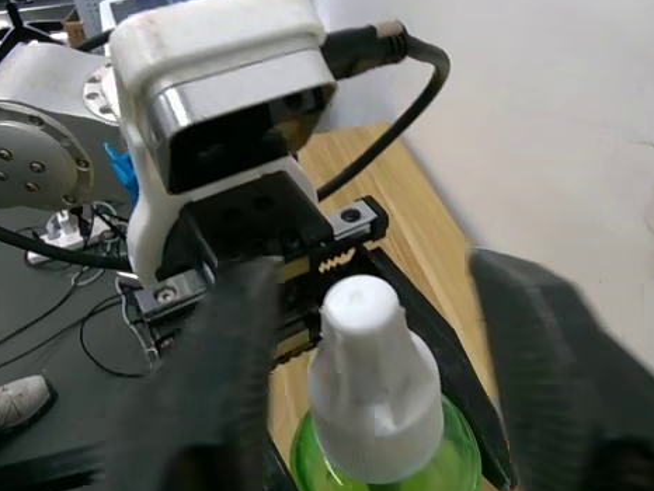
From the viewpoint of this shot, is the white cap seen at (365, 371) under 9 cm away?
No
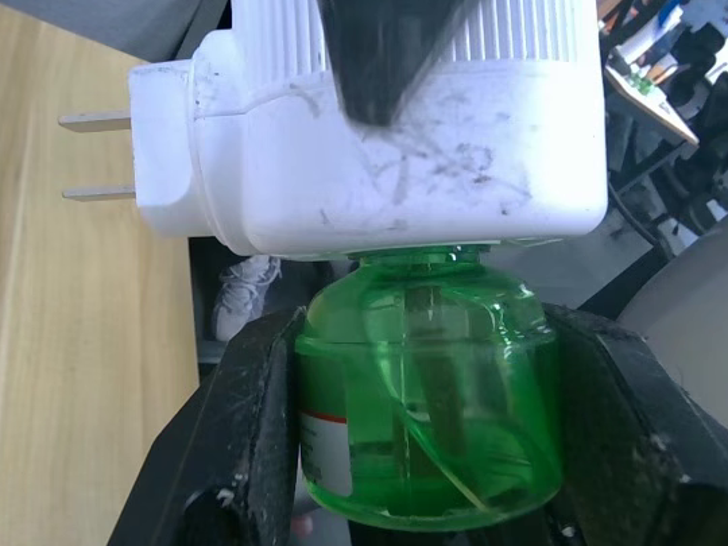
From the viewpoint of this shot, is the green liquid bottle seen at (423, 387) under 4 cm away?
No
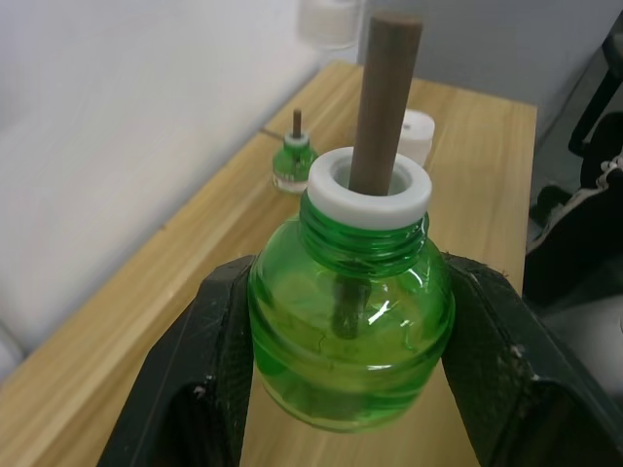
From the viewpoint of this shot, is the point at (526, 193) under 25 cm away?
No
